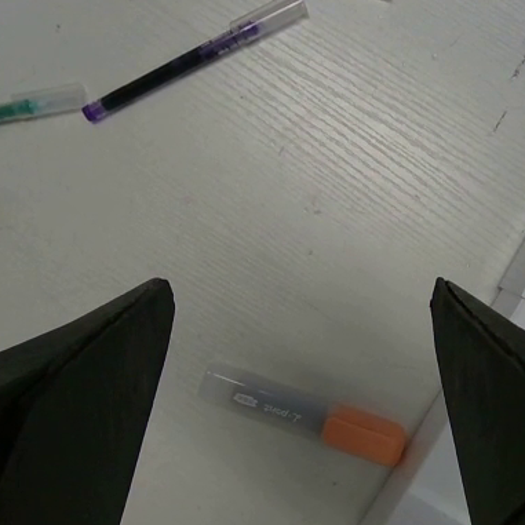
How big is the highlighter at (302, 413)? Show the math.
Actual span ≈ 12.0 cm
Opposite edges: (202, 379), (403, 448)
Span in pixels = √((403 − 202)² + (448 − 379)²) = 213 px
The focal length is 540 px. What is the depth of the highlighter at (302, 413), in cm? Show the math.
Distance = focal length × actual span ÷ span in pixels = 540 × 12.0 ÷ 213 = 30.4 cm
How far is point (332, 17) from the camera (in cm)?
30.8
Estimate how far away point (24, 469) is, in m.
0.076
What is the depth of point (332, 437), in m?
0.295
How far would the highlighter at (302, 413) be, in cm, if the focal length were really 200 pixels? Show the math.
Distance = focal length × actual span ÷ span in pixels = 200 × 12.0 ÷ 213 = 11.3 cm
